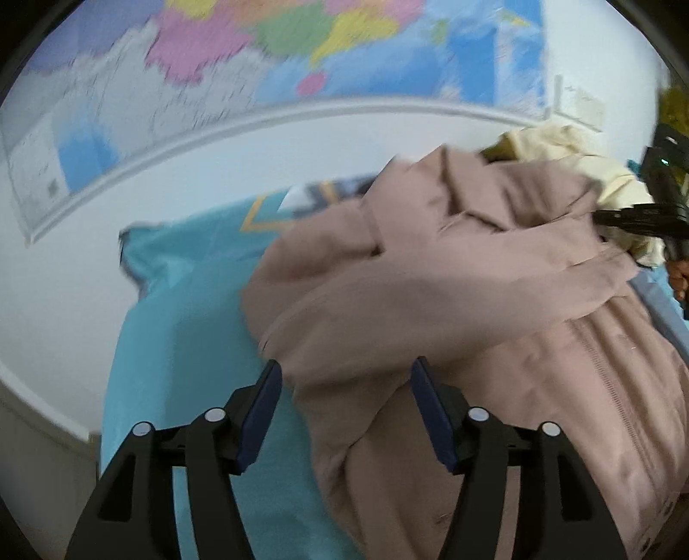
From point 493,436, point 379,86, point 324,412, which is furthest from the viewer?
point 379,86

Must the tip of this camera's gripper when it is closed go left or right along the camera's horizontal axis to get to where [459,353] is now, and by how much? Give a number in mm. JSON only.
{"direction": "right", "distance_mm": 75}

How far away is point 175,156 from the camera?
240 millimetres

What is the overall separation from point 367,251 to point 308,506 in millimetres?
213

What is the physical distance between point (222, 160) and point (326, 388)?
0.930 ft

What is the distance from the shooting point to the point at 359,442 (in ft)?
0.452

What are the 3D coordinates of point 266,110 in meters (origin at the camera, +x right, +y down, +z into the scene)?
(-0.088, -0.218, 0.237)

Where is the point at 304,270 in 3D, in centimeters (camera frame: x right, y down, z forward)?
(-3.5, -2.8, 23.6)

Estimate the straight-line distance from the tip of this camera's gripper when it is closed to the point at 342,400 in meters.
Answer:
0.035

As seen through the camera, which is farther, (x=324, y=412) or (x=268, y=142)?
(x=268, y=142)

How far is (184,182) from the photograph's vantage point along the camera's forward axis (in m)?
0.268

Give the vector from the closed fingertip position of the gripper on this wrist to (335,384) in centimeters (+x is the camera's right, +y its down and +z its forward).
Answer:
(-0.5, 1.6, 2.8)

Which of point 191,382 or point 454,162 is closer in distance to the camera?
point 191,382

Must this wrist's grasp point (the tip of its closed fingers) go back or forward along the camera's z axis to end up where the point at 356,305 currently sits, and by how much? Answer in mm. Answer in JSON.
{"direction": "forward", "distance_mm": 48}

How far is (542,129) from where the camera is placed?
289mm

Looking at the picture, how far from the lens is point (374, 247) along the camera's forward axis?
24.1 centimetres

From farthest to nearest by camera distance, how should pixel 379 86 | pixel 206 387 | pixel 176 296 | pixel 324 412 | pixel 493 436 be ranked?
pixel 176 296, pixel 379 86, pixel 206 387, pixel 324 412, pixel 493 436

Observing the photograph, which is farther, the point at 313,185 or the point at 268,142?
the point at 313,185

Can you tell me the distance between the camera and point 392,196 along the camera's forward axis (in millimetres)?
247

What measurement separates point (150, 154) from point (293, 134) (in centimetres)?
18.2

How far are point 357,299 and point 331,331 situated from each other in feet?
0.094

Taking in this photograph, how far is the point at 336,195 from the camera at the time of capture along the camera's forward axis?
1.067 ft

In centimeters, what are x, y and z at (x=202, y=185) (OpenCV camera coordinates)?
(-17.9, -14.7, 28.0)

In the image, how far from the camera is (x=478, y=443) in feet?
0.201

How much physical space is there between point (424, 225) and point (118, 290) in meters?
0.476

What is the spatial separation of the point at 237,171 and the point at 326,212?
0.430 ft

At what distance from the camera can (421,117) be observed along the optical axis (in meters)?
0.279
